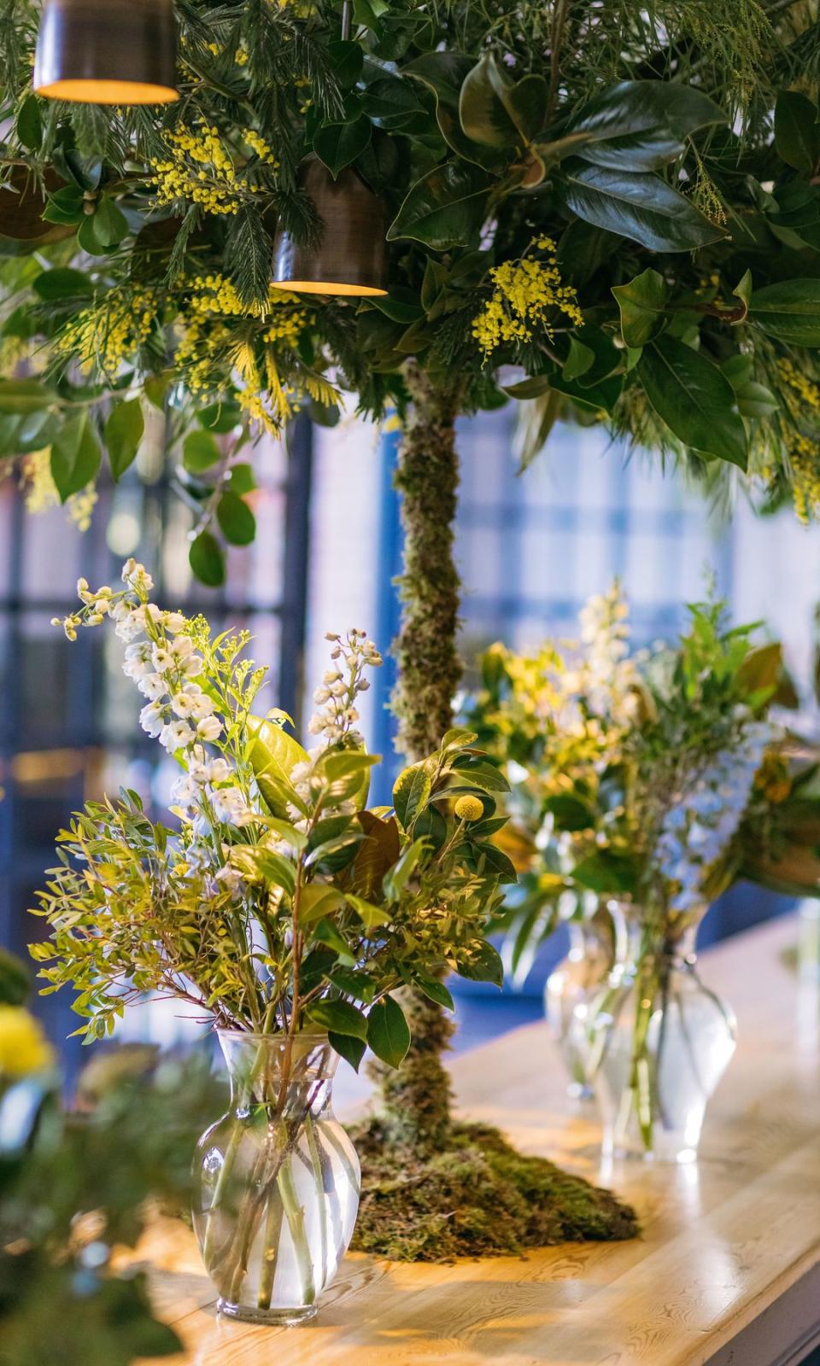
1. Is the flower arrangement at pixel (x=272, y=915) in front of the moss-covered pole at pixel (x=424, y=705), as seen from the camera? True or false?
True
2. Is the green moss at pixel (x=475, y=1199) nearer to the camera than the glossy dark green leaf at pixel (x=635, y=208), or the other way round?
The glossy dark green leaf
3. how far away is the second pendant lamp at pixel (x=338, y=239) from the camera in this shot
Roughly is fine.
1.7 meters
